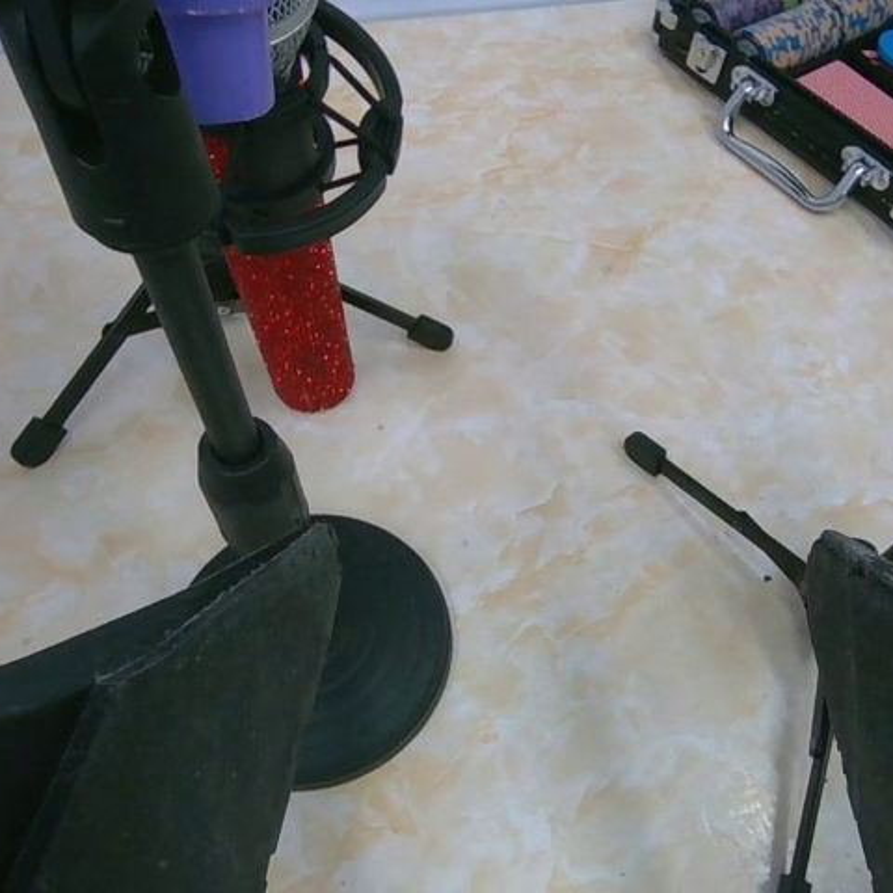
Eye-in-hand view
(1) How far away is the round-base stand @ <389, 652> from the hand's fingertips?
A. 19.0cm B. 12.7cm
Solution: A
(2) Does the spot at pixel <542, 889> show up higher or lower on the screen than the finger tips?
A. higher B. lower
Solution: B
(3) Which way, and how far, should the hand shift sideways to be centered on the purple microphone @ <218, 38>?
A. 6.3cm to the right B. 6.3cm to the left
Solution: B
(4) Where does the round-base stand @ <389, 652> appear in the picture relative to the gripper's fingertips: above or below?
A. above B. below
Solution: B
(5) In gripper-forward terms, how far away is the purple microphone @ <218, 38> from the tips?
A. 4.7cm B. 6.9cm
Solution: B
